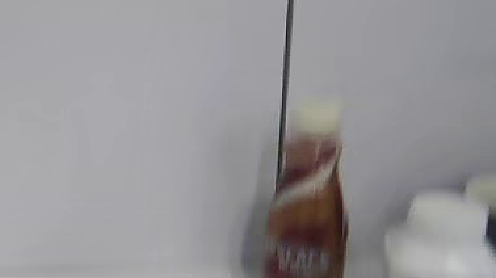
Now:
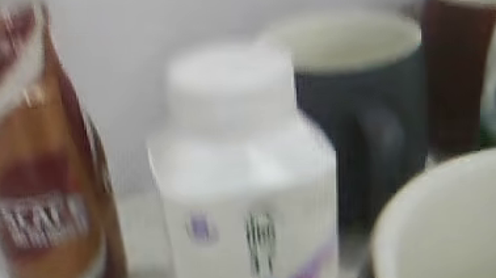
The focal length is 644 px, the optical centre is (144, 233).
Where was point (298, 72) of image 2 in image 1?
[491, 218]
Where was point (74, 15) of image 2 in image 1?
[343, 137]
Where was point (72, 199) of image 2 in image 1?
[323, 254]
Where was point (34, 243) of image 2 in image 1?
[291, 271]
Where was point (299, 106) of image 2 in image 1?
[487, 233]
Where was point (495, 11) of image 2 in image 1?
out of view
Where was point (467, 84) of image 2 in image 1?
out of view
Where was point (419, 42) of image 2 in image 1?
out of view
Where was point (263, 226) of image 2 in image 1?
out of view
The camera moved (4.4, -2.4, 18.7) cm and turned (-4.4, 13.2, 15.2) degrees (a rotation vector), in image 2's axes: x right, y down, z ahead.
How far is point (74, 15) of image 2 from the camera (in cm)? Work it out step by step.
Same point in image 1: (343, 137)
Lens distortion: small
With the camera's turn undone = (343, 137) rotated by (4.4, -13.2, -15.2) degrees = (155, 62)
Disparity in x = 155 - 74 = 81 px
Pixels from centre = 155 - 144 = 11 px
Depth = (focal length * move right - pixels from centre * move ahead) / disparity = (644 * 4.4 - 11 * 18.7) / 81 = (2833.6 - 205.7) / 81 = 2627.9 / 81 = 32.4 cm
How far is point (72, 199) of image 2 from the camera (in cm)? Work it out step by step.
Same point in image 1: (323, 254)
Lens distortion: small
With the camera's turn undone = (323, 254) rotated by (4.4, -13.2, -15.2) degrees = (165, 178)
Disparity in x = 165 - 72 = 93 px
Pixels from centre = 165 - 144 = 21 px
Depth = (focal length * move right - pixels from centre * move ahead) / disparity = (644 * 4.4 - 21 * 18.7) / 93 = (2833.6 - 392.7) / 93 = 2440.9 / 93 = 26.2 cm
